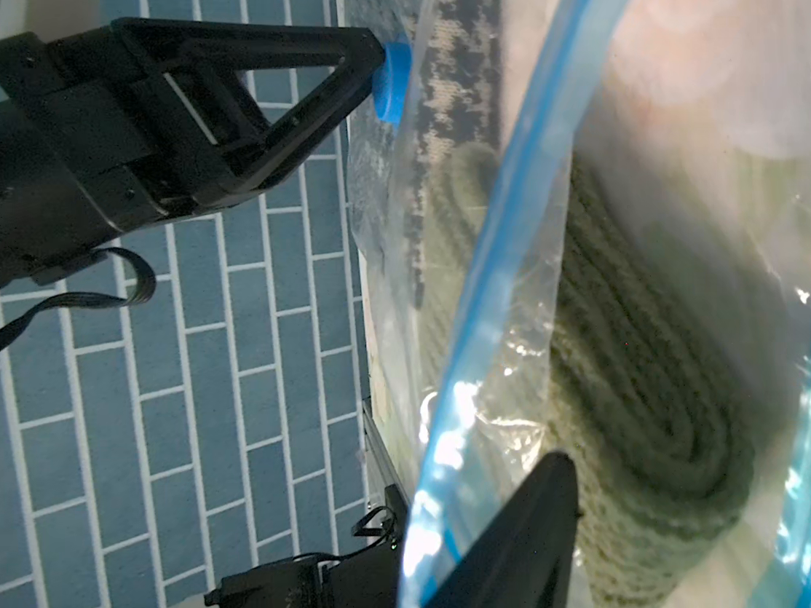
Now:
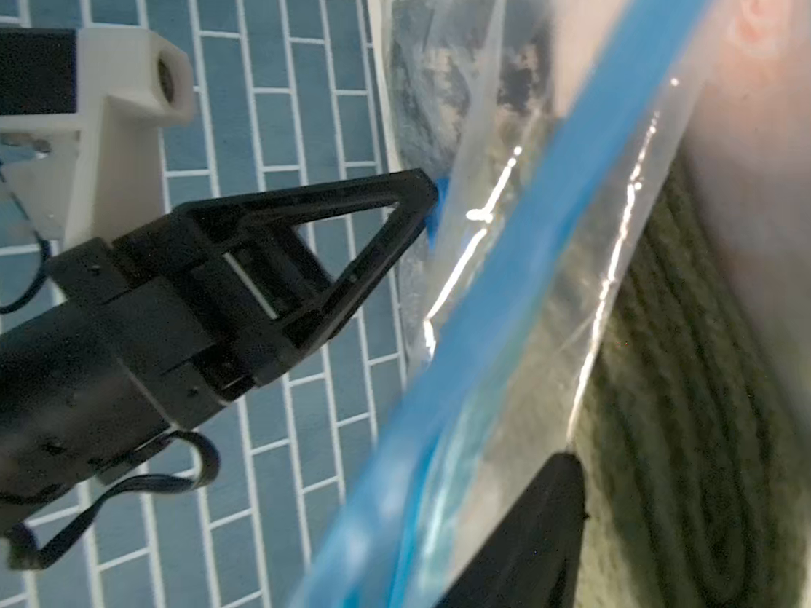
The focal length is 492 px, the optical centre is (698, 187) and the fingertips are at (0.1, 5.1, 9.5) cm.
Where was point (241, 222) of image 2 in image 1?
[182, 47]
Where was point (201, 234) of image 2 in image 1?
[140, 50]
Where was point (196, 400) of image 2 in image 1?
[134, 203]
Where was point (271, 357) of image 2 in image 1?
[211, 181]
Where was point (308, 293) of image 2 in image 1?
[249, 129]
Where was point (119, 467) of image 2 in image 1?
[52, 270]
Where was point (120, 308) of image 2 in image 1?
[55, 103]
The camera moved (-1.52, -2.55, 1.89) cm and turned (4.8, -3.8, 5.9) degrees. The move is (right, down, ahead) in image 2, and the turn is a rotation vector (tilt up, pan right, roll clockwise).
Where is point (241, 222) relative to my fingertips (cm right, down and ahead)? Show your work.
In image 1: (182, 47)
Lens distortion: small, but non-square pixels can throw off triangulation
Depth: about 18.3 cm
Right of the camera = (x - centre x) * depth / focal length = (241 - 698) * 18.3 / 492 = -17.0 cm
Down from the camera = (y - centre y) * depth / focal length = (222 - 187) * 18.3 / 492 = 1.3 cm
From the fingertips = (right, down, depth) - fingertips = (-17.0, 1.3, 18.3) - (0.1, 5.1, 9.5) = (-17.1, -3.8, 8.8) cm
If I closed now, would that point be between the fingertips? no
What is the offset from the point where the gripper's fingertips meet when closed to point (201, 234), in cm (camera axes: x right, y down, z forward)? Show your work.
In image 1: (140, 50)
Lens distortion: small, but non-square pixels can throw off triangulation
Depth: about 17.4 cm
Right of the camera: about -17.7 cm
Down from the camera: about 1.5 cm
From the fingertips = (right, down, depth) - fingertips = (-17.7, 1.5, 17.4) - (0.1, 5.1, 9.5) = (-17.8, -3.6, 7.9) cm
If I closed now, would that point be between the fingertips? no
